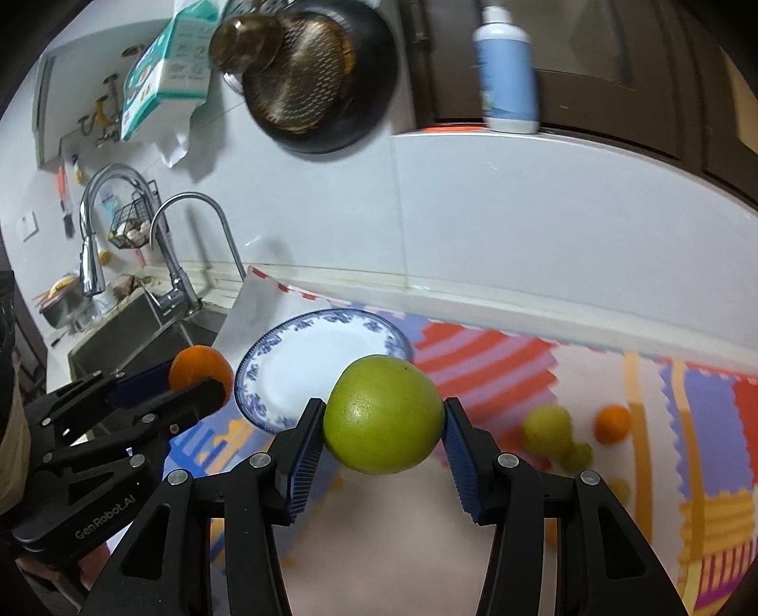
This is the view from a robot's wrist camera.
[request] Estimate the true distance between the orange at [199, 372] and the green apple at [383, 415]. I need it in cm. Reply in plain English.
[reply] Approximately 11.4 cm.
[request] Work out how far the patterned mat at [498, 365] is from the camera's viewpoint. I need it in cm. Reply in plain English.
[reply] Close to 32.0 cm.
[request] What's the grasp width for the green apple at [383, 415]? I need it in cm. Reply in plain English.
[reply] That'd be about 4.2 cm.
[request] Check which of the orange at [199, 372] and the plate at [303, 365] is farther from the camera. Reply in plain English.
[reply] It would be the plate.
